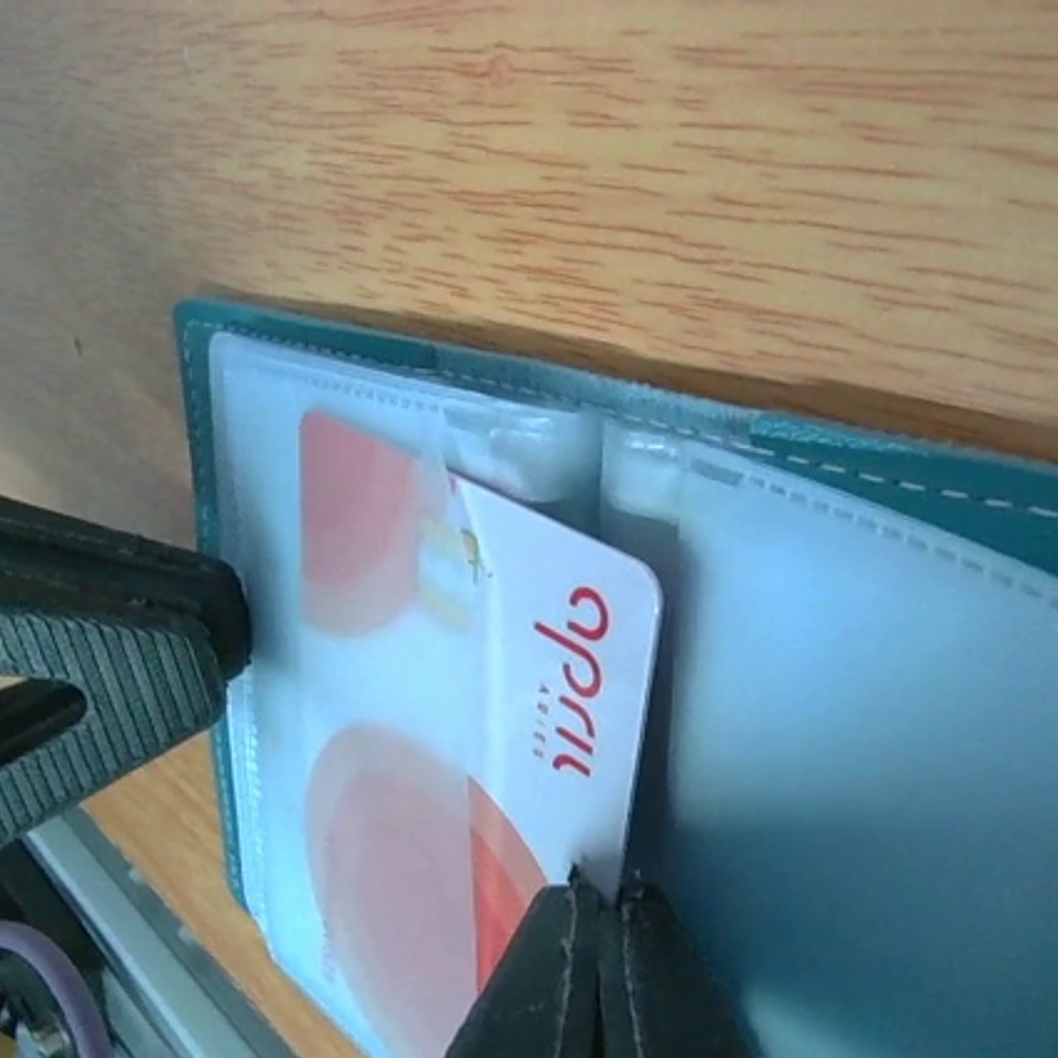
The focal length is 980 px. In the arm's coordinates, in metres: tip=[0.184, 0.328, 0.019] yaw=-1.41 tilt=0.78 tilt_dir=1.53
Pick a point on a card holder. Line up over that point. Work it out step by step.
Card holder: pixel (999, 825)
Where the gripper would land: (621, 922)
Offset right in the picture ≈ 0.034 m
Offset up in the picture ≈ 0.024 m
Picture right, in the arm's axes = (cos(yaw), sin(yaw)) = (cos(-1.41), sin(-1.41)) = (0.160, -0.987)
Picture up, in the arm's axes = (-sin(yaw), cos(yaw)) = (0.987, 0.160)
Move = offset right × picture right + offset up × picture up = 0.034 × (0.160, -0.987) + 0.024 × (0.987, 0.160) = (0.029, -0.030) m
New position = tip + move = (0.184, 0.328) + (0.029, -0.030) = (0.213, 0.298) m
Distance to move = √(0.029² + (-0.030)²) = 0.042 m
Lined up to begin with (within 0.02 m)? 0.042 ≥ 0.02, so no
